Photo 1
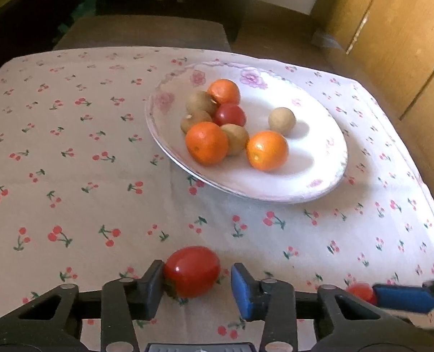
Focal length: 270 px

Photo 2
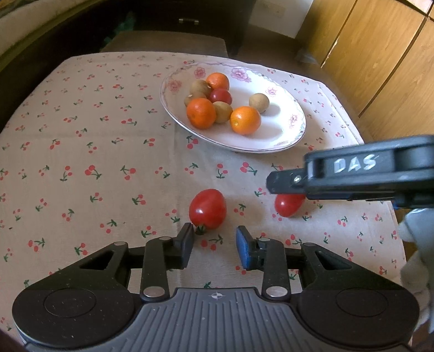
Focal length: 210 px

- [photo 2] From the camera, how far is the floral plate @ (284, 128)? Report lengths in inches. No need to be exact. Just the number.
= 10
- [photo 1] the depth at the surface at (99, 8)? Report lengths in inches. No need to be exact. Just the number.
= 30
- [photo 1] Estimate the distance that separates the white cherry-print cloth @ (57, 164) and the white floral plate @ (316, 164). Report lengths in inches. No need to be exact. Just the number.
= 9
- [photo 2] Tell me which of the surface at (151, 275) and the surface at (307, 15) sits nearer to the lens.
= surface at (151, 275)
